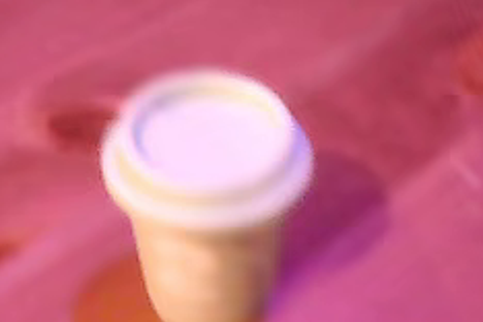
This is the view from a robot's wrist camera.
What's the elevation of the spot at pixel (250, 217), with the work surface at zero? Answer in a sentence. It's 1.5 inches up.
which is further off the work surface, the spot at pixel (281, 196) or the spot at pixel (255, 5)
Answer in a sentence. It's the spot at pixel (281, 196).
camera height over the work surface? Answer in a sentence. It's 5.6 inches up.
